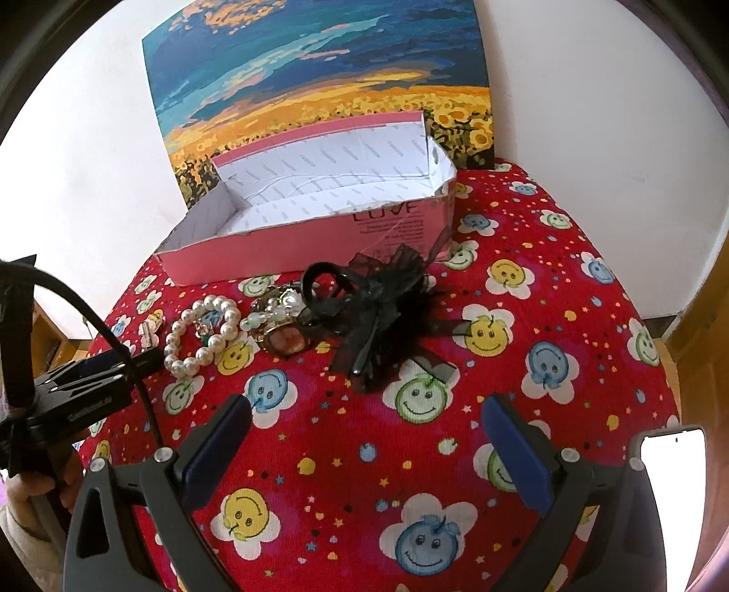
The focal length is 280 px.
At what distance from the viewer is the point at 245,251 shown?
20.4 centimetres

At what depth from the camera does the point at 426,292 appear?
0.183 m

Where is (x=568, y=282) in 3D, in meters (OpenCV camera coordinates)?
(0.147, -0.024, 0.163)

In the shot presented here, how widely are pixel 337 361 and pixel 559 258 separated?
0.186 meters

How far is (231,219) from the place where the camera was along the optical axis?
1.109 feet

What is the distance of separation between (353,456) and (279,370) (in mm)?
71

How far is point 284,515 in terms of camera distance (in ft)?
0.338

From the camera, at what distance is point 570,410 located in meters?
0.109

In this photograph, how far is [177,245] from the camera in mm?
253

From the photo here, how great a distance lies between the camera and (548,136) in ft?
0.968

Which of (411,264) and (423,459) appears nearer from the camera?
(423,459)

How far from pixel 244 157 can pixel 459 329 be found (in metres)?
0.324

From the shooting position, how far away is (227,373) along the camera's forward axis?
16.7cm

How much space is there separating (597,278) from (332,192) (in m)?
0.292

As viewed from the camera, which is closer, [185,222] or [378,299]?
[378,299]

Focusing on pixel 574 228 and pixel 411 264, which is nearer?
pixel 411 264

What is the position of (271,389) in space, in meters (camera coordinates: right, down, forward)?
(-0.055, 0.043, 0.153)

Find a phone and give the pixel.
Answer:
(675, 501)
